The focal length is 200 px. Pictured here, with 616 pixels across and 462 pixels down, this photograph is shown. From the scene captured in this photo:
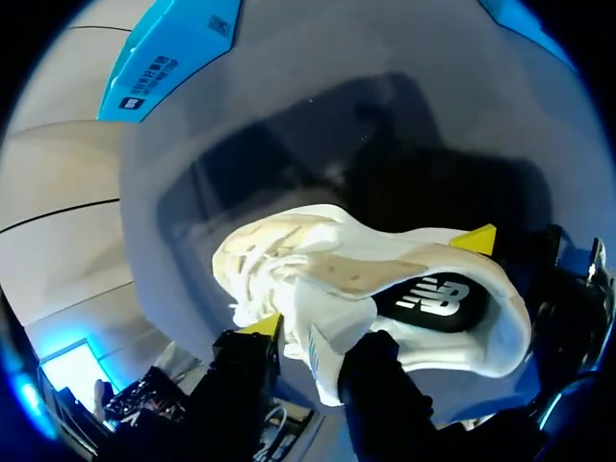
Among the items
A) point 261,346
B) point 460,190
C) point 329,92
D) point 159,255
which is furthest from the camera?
point 159,255

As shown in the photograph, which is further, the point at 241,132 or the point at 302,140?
the point at 241,132

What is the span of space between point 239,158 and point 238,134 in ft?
0.108

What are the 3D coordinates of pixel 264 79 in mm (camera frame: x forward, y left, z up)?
(195, 53, 195)

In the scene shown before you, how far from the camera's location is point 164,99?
0.286m

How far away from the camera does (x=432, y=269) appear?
0.091 m

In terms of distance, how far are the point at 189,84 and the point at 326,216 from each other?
1.160ft

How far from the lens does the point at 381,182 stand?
6.86 inches

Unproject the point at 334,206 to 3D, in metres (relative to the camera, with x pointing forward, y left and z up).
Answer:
(0.192, -0.027, 0.028)

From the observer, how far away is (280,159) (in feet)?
0.688

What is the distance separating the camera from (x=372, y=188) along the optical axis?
179mm

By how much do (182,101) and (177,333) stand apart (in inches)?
21.89

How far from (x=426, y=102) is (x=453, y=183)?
0.267ft

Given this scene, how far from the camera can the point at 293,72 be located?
0.180m

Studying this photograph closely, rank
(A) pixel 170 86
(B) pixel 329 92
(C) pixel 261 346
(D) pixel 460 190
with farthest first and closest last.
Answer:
(A) pixel 170 86 > (B) pixel 329 92 > (D) pixel 460 190 > (C) pixel 261 346

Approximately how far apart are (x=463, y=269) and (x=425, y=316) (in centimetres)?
6.9

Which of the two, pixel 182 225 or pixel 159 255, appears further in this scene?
pixel 159 255

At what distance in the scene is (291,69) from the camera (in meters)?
0.180

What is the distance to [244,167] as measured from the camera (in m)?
0.230

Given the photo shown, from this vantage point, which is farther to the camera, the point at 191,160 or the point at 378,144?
the point at 191,160

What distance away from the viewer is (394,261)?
0.100m

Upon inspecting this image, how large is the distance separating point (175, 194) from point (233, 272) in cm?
23.3

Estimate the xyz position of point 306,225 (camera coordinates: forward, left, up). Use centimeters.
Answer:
(15.9, 0.0, 0.8)
